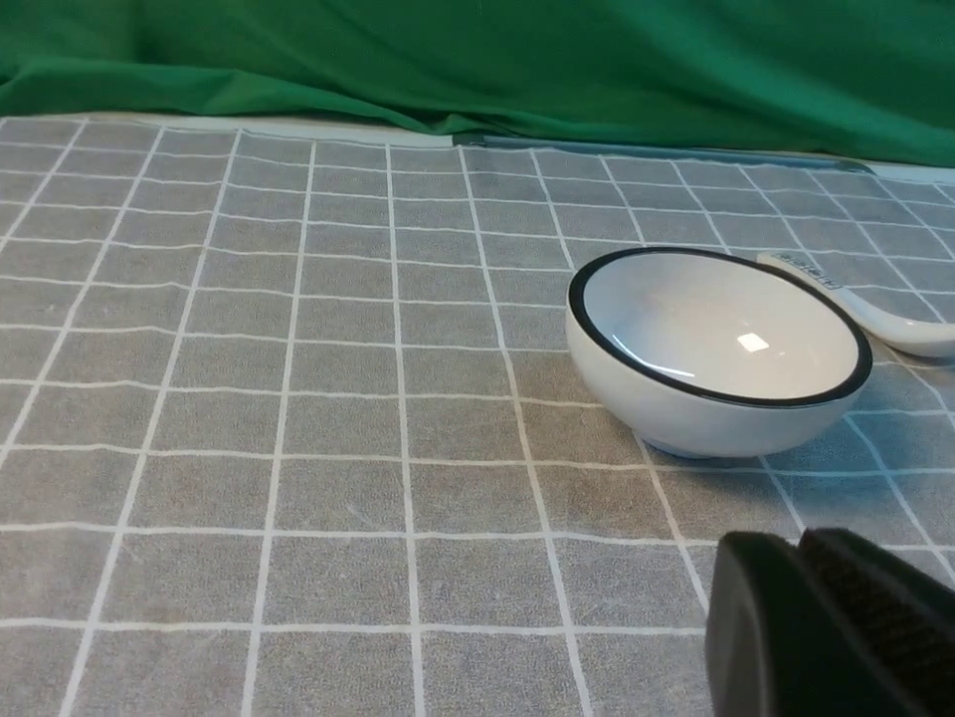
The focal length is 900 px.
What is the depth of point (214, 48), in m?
0.587
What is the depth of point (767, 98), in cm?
61.8
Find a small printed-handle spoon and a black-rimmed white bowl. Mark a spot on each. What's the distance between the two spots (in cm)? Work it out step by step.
Small printed-handle spoon: at (892, 323), depth: about 43.8 cm
Black-rimmed white bowl: at (719, 350), depth: about 37.4 cm
Gap across the image: about 10.5 cm
Depth gap = 43.8 - 37.4 = 6.4 cm
Straight-line distance = sqrt(gap across the image^2 + depth gap^2) = sqrt(10.5^2 + 6.4^2) = 12.3 cm
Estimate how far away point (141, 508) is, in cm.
30.1
